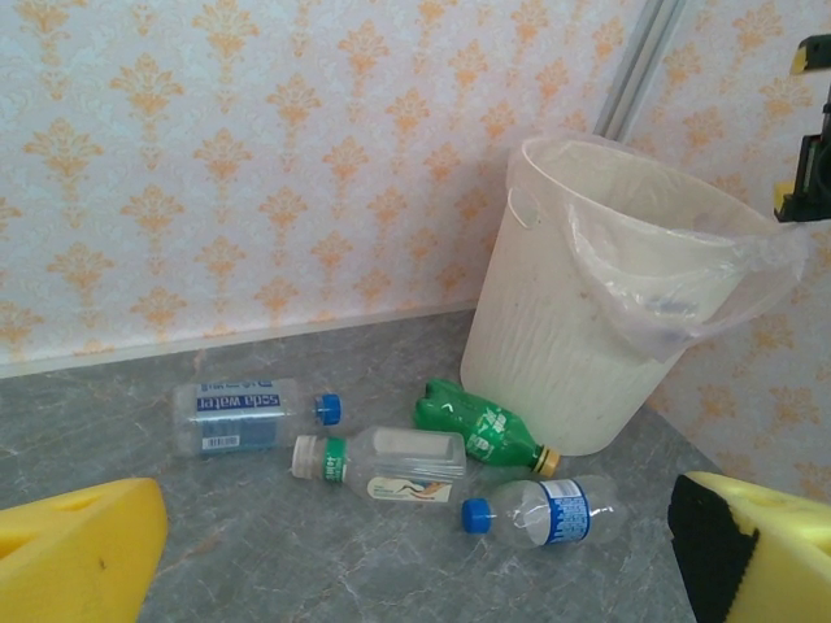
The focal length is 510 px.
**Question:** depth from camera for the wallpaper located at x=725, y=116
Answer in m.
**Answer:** 0.654 meters

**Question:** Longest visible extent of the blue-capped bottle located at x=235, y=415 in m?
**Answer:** 0.159 meters

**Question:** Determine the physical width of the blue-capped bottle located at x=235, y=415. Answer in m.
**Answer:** 0.065 meters

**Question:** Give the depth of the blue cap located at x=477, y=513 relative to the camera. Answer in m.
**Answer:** 0.461 meters

